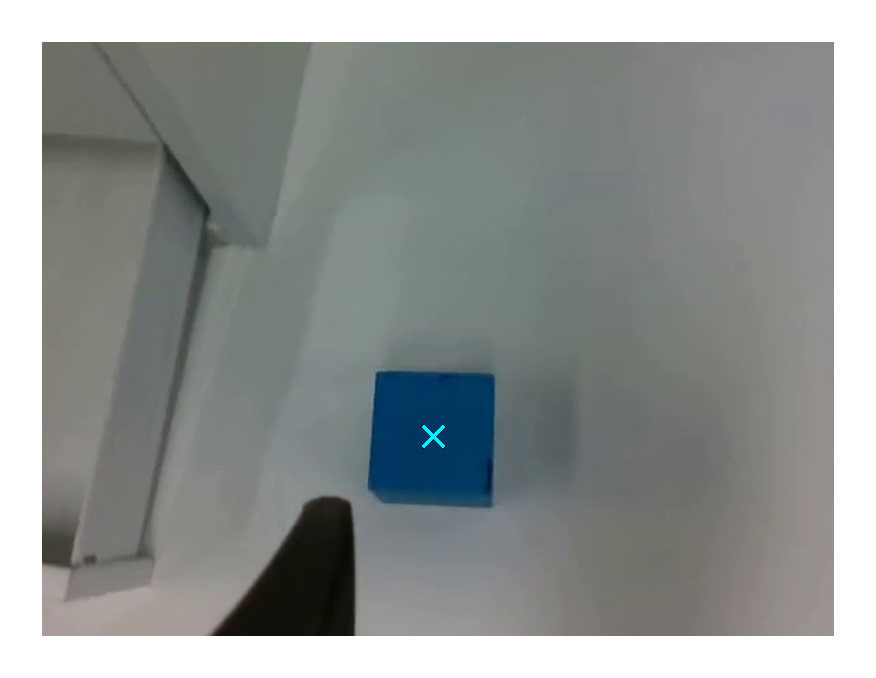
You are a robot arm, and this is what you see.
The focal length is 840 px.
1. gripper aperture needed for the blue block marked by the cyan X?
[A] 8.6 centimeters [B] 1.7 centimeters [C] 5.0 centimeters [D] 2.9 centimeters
C
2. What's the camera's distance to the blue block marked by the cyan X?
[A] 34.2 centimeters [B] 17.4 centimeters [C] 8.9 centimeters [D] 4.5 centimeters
A
